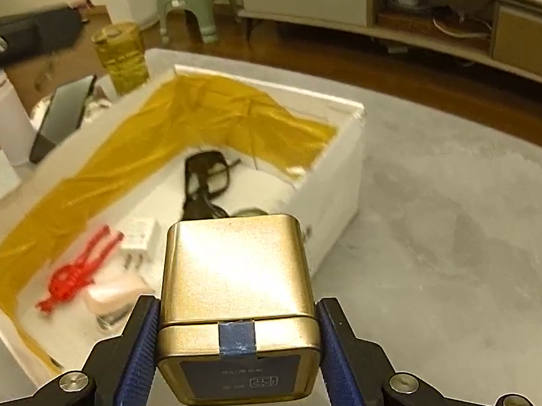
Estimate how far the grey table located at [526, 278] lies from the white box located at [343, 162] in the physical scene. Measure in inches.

8.5 in

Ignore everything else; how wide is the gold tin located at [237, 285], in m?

0.044 m

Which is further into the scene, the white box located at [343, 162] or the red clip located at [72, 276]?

the red clip

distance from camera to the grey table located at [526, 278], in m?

0.292 m

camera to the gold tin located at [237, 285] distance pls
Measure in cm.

11.1 cm

